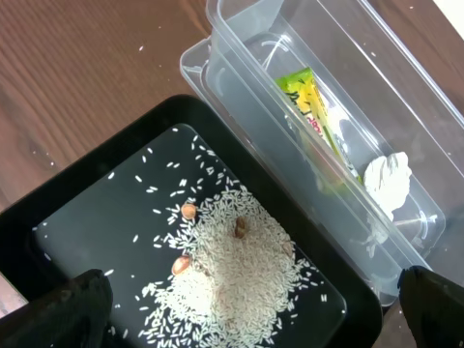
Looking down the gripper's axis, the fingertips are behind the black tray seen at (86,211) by 0.15 m.
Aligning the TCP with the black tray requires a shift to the left.
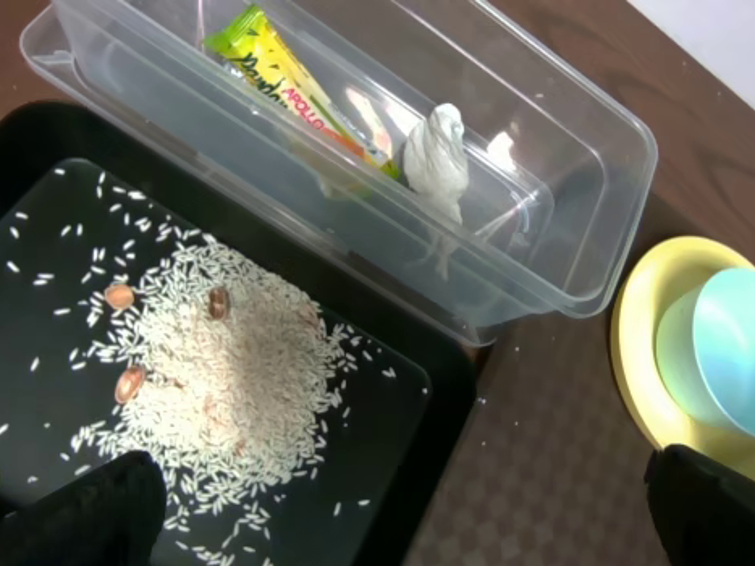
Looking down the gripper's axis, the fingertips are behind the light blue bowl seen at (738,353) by 0.28 m.
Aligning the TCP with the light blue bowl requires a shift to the right.
